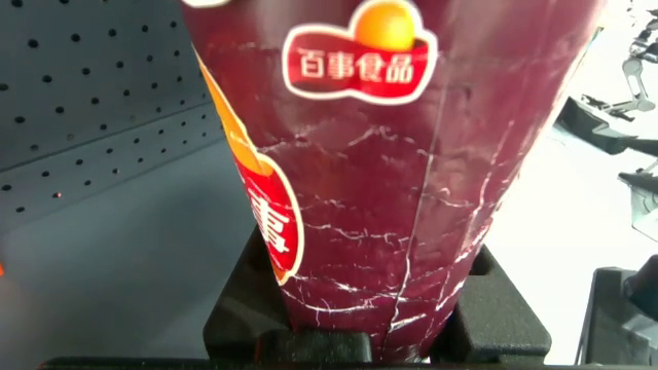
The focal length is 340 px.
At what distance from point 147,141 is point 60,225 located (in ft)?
0.334

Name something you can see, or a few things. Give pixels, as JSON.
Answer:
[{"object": "maroon can", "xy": [391, 206]}]

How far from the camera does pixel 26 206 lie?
27.3 centimetres

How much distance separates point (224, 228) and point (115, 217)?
9.6cm

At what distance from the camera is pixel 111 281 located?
10.36 inches

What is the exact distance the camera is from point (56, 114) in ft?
0.828

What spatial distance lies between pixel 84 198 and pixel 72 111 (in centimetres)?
8.9

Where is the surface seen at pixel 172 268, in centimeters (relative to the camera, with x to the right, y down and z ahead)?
(-13.0, 6.6, 28.3)

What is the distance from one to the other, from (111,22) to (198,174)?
16.3cm

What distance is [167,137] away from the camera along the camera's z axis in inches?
13.45

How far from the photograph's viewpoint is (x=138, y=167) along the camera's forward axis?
13.18 inches

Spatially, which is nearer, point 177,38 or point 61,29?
point 61,29

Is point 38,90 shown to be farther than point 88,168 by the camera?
No

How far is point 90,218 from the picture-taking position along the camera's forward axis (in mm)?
298

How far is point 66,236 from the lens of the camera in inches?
11.02

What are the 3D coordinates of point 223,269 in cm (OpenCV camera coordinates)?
(-9.1, 6.9, 29.4)

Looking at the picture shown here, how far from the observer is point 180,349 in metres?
0.240
